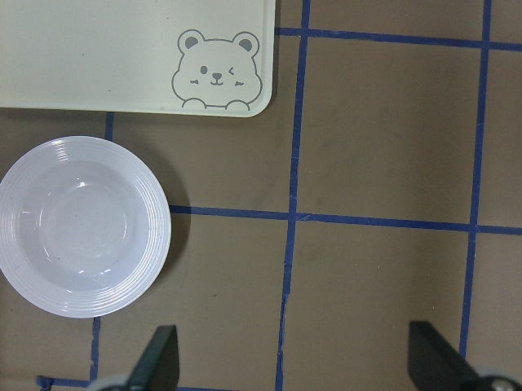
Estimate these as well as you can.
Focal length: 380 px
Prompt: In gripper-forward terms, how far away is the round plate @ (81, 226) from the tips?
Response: 33.3 cm

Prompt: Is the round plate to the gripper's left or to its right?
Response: left

